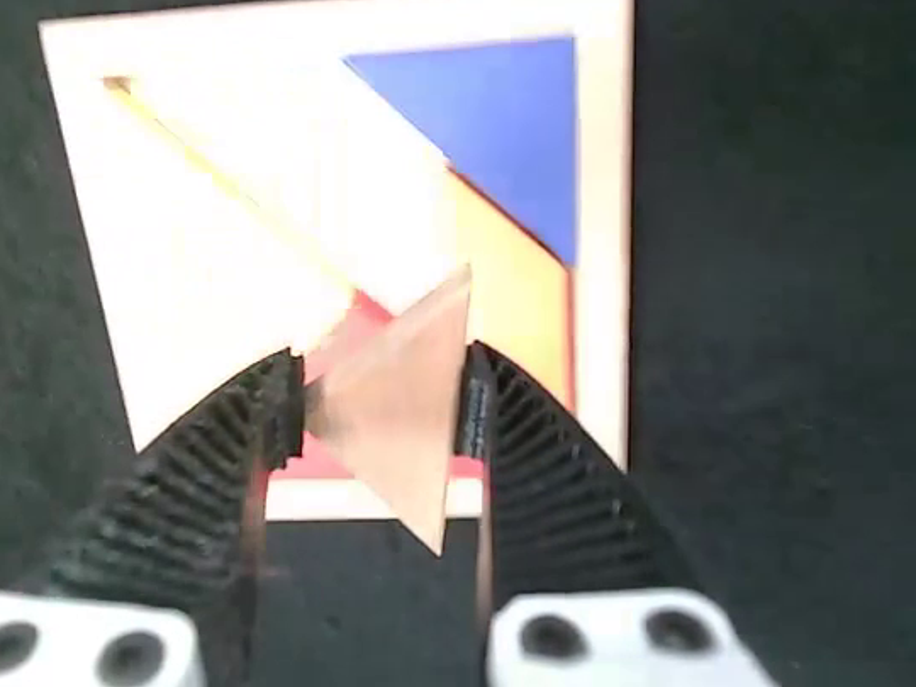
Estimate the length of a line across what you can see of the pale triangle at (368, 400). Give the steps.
Actual size: about 2.6 cm
Edge pixels: (308, 393), (456, 411)
Apparent size = sqrt((456 - 308)^2 + (411 - 393)^2) = 149 px
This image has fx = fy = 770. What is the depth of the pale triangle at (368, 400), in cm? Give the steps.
Depth = focal length * actual size / apparent size = 770 * 2.6 / 149 = 13.4 cm
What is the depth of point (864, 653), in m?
0.208
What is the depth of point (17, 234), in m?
0.190
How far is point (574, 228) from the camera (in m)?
0.173
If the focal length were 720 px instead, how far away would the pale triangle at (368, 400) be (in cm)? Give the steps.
Depth = focal length * actual size / apparent size = 720 * 2.6 / 149 = 12.6 cm
